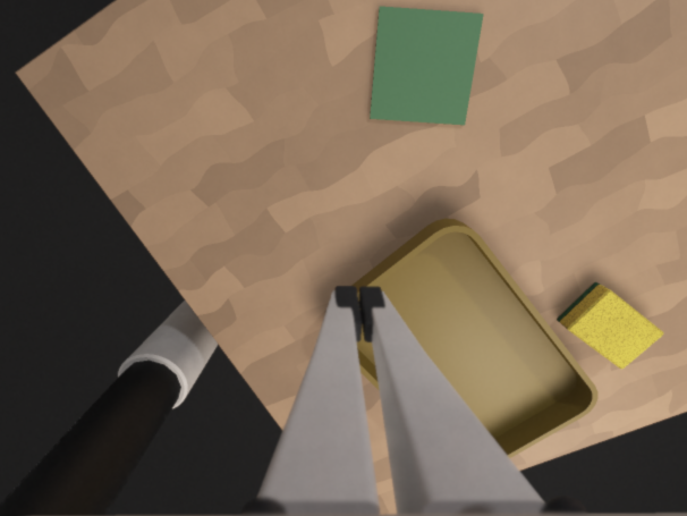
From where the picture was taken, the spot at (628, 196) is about 38.5 cm away.
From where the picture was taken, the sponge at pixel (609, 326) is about 41.0 cm away.
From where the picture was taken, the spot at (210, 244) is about 40.5 cm away.
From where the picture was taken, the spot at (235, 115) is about 35.9 cm away.
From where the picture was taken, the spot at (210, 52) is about 34.0 cm away.
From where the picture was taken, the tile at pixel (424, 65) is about 34.0 cm away.
